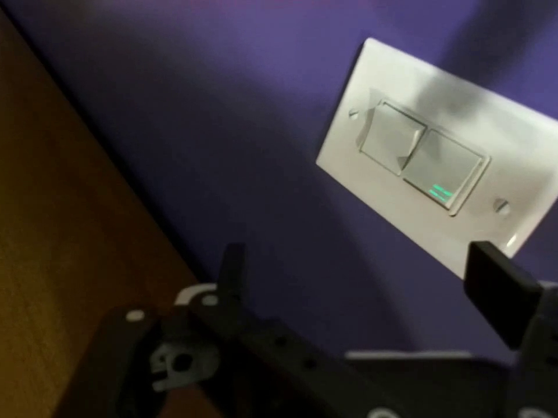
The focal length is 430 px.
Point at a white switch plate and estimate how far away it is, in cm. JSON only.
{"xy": [536, 148], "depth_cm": 17.4}
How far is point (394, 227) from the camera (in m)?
0.24
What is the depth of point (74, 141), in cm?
48.9
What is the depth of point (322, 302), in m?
0.29
